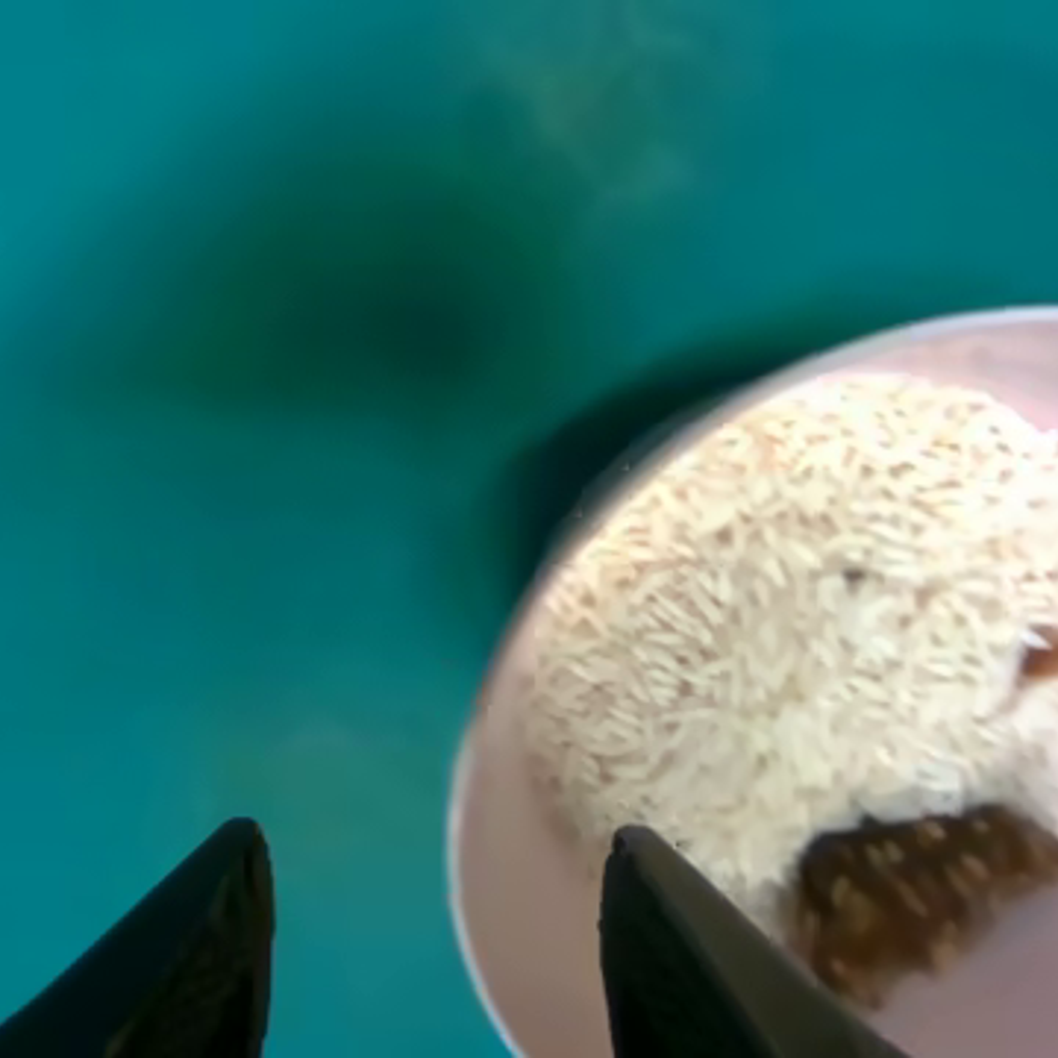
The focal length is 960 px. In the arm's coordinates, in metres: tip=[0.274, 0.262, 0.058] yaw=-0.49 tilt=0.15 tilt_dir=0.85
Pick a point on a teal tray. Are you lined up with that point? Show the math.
Teal tray: pixel (98, 298)
Going straight down, the gripper lands at: (420, 625)
Offset right in the image ~ -0.048 m
Offset up in the image ~ 0.052 m
Image right, in the arm's axes = (cos(yaw), sin(yaw)) = (cos(-0.49), sin(-0.49)) = (0.882, -0.471)
Image up, in the arm's axes = (-sin(yaw), cos(yaw)) = (0.471, 0.882)
Move = offset right * image right + offset up * image up = -0.048 * (0.882, -0.471) + 0.052 * (0.471, 0.882) = (-0.018, 0.068) m
Target = tip + move = (0.274, 0.262) + (-0.018, 0.068) = (0.256, 0.330) m
Distance to move = sqrt((-0.018)**2 + 0.068**2) = 0.070 m
Lined up (within 0.02 m)? 0.070 >= 0.02, so no
